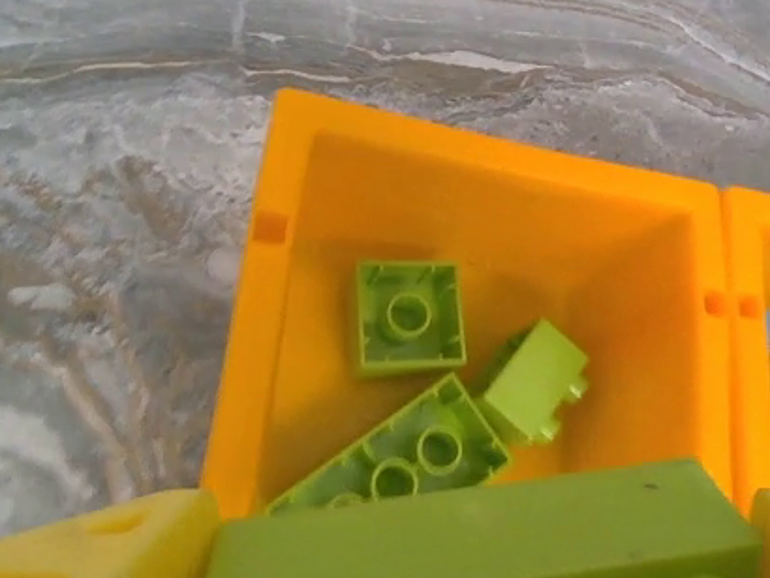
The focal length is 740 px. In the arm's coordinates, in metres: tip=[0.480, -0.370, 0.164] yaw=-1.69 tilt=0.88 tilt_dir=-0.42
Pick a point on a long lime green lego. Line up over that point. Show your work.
Long lime green lego: pixel (481, 565)
Going straight down, the gripper lands at: (481, 533)
Offset right in the image ≈ -0.005 m
Offset up in the image ≈ -0.004 m
Image right, in the arm's axes = (cos(yaw), sin(yaw)) = (cos(-1.69), sin(-1.69)) = (-0.119, -0.993)
Image up, in the arm's axes = (-sin(yaw), cos(yaw)) = (0.993, -0.119)
Move = offset right × image right + offset up × image up = -0.005 × (-0.119, -0.993) + (-0.004) × (0.993, -0.119) = (-0.003, 0.005) m
Target = tip + move = (0.480, -0.370) + (-0.003, 0.005) = (0.477, -0.365) m
Distance to move = √((-0.003)² + 0.005²) = 0.006 m
Lined up before moving (within 0.02 m)? 0.006 < 0.02, so yes
